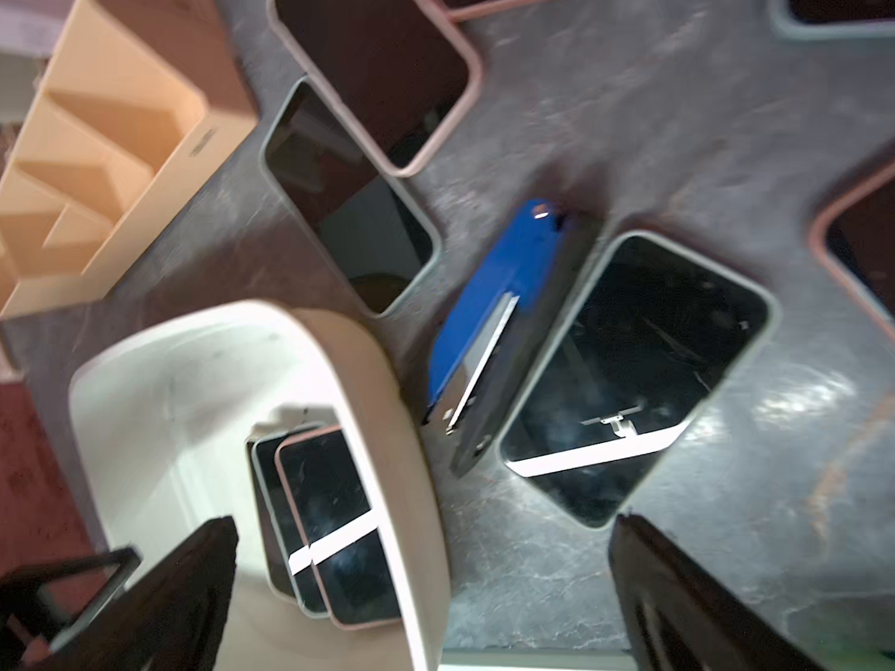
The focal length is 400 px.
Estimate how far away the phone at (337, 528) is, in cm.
29.6
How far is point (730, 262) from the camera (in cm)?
18.7
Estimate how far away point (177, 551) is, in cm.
7.9
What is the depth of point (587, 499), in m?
0.233
